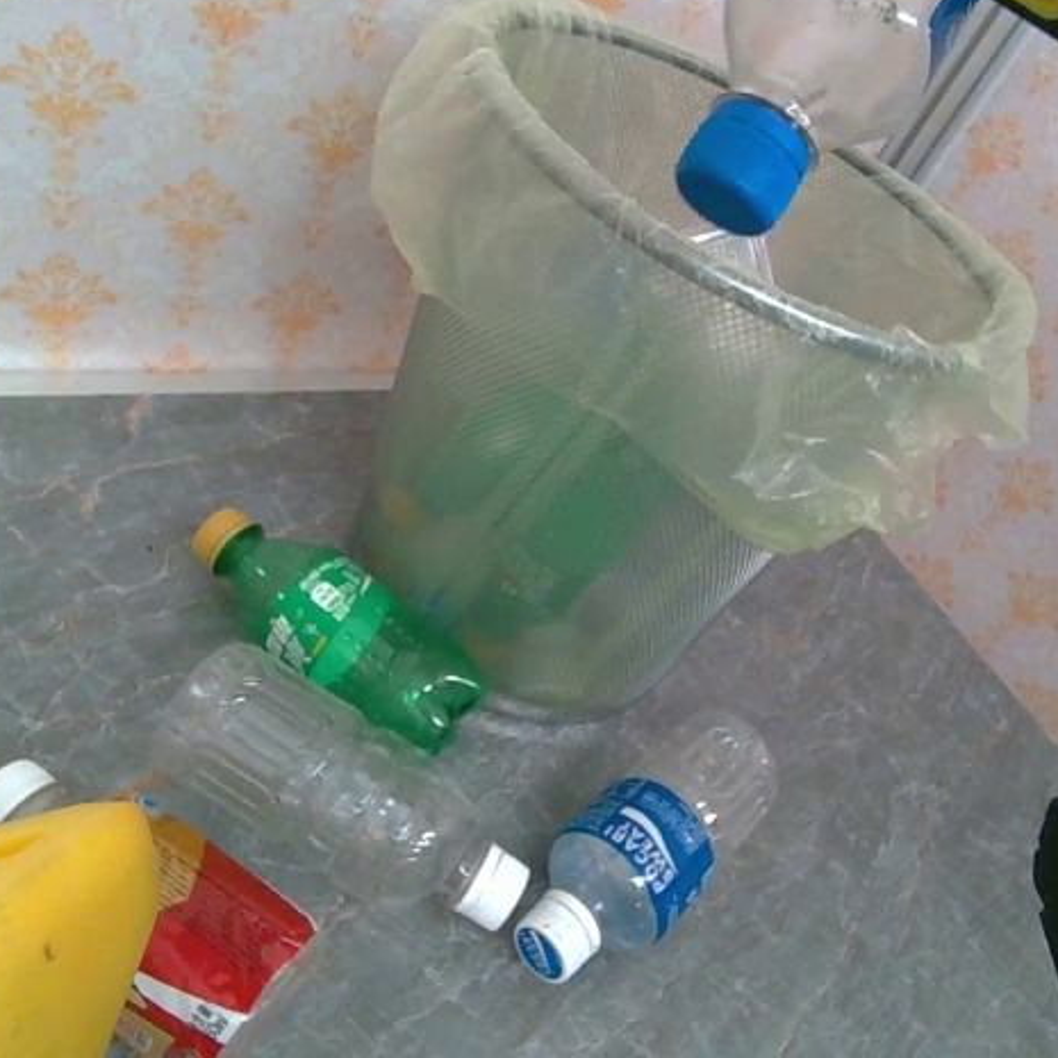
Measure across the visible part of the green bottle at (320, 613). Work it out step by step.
Physical size ≈ 16.0 cm
Edges: (199, 528), (464, 713)
Size in pixels = √((464 - 199)² + (713 - 528)²) = 323 px
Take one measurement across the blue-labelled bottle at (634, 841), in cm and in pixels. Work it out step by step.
Physical size ≈ 6.2 cm
Edges: (593, 800), (695, 902)
Size in pixels = √((695 - 593)² + (902 - 800)²) = 144 px
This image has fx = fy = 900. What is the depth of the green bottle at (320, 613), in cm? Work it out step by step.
Depth = focal length × physical size / size in pixels = 900 × 16.0 / 323 = 44.6 cm
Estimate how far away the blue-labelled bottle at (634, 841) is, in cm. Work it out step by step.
Depth = focal length × physical size / size in pixels = 900 × 6.2 / 144 = 38.8 cm
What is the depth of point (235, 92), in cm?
48.3
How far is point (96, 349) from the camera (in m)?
0.550
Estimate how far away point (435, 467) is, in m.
0.413
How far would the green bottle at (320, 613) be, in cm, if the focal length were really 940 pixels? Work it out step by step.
Depth = focal length × physical size / size in pixels = 940 × 16.0 / 323 = 46.6 cm
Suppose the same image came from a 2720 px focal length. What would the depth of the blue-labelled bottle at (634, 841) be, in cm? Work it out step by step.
Depth = focal length × physical size / size in pixels = 2720 × 6.2 / 144 = 117.1 cm
